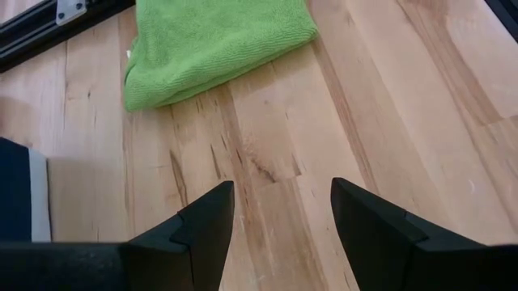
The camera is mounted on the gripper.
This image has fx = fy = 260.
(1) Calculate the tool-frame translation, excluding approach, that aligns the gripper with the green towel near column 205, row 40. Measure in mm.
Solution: The gripper should go 69 millimetres to the left and 69 millimetres up.
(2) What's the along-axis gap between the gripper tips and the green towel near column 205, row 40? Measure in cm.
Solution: Estimated 19.9 centimetres.
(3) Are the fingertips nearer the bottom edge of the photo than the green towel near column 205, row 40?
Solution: Yes.
